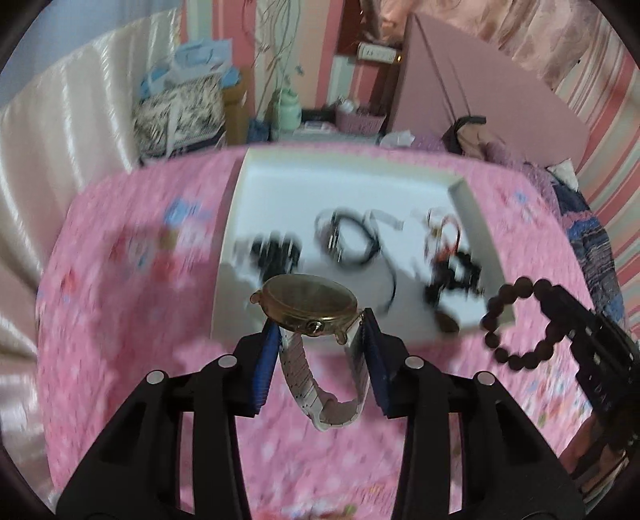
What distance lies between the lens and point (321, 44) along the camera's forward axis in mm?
646

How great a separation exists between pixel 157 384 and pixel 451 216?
378 millimetres

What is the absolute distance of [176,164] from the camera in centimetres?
31.0

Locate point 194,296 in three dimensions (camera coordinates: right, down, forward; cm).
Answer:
(-12.5, 4.1, 22.1)

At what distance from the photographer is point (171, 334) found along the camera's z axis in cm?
19.8

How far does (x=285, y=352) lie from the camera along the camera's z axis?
0.110 meters

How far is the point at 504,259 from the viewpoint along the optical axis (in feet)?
0.984

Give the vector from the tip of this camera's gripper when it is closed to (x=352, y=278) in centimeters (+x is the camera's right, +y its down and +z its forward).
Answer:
(3.4, -1.1, 12.7)

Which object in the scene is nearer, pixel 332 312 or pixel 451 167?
pixel 332 312

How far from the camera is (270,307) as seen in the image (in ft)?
0.354

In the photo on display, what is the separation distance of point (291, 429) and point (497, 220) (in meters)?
0.418

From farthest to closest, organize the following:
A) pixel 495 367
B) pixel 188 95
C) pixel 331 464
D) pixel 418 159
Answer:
1. pixel 188 95
2. pixel 418 159
3. pixel 495 367
4. pixel 331 464

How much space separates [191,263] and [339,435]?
0.224 meters

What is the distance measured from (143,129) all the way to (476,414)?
2.187 feet

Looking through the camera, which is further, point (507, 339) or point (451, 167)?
point (451, 167)

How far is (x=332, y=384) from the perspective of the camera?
203mm

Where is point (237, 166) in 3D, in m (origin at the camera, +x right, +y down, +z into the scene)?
(-0.114, -0.122, 0.313)

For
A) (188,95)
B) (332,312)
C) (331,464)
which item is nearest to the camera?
(332,312)

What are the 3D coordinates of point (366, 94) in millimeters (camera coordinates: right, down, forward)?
(195, -673, 866)

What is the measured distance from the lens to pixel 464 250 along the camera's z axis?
27.9 cm

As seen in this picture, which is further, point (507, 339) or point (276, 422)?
point (507, 339)

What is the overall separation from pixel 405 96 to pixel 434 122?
0.623 feet

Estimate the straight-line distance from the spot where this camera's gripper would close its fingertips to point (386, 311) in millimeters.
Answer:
135

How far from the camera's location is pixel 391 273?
0.266 meters

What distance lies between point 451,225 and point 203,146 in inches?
21.62

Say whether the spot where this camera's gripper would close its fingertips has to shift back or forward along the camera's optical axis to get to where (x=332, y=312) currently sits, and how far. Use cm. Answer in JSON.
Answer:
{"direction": "back", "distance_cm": 2.5}

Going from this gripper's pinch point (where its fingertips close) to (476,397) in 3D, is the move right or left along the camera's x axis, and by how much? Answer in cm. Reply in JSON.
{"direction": "right", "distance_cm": 4.8}
